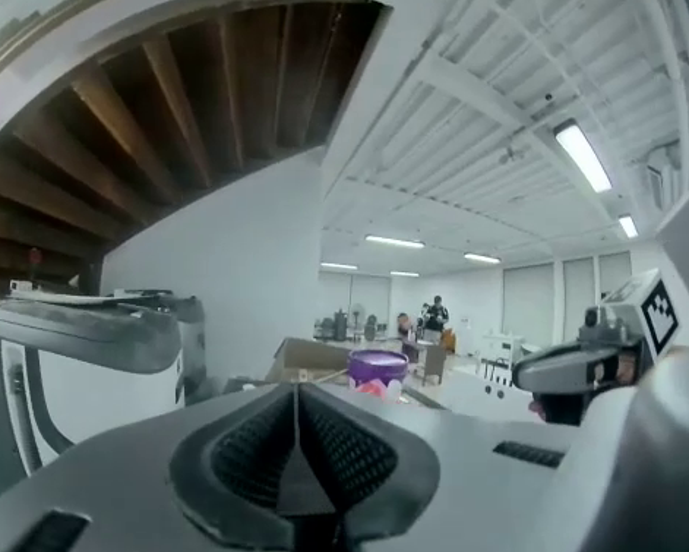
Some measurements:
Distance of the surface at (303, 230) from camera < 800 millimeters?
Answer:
No.
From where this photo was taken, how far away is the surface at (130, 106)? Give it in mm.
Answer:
518 millimeters.
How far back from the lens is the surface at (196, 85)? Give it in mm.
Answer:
667 millimeters.
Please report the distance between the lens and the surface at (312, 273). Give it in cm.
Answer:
174.6 centimeters.
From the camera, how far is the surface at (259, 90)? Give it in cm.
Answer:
90.6 centimeters.
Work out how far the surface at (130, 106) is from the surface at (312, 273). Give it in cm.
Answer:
155.3 centimeters.
